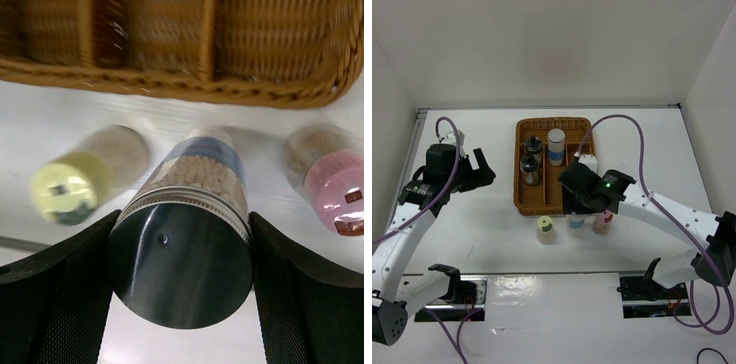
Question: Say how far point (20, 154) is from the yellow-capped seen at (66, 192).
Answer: 156 millimetres

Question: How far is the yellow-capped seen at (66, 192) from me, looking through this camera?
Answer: 209 millimetres

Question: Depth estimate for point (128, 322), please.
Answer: 379 millimetres

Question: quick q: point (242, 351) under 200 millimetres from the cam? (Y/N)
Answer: N

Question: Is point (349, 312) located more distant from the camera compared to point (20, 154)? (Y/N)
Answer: N

